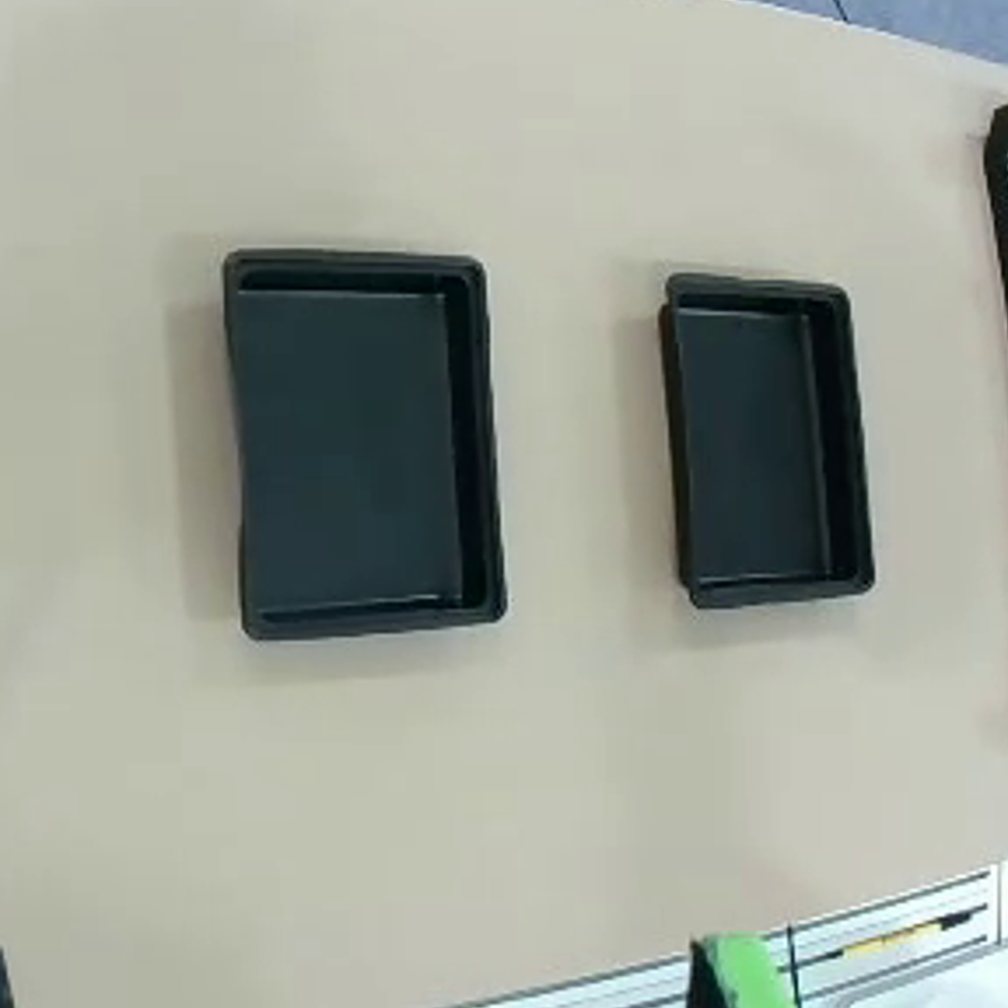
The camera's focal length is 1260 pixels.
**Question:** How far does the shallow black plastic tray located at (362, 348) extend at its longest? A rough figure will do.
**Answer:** around 19 centimetres

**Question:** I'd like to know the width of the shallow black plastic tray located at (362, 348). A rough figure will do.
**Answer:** around 13 centimetres

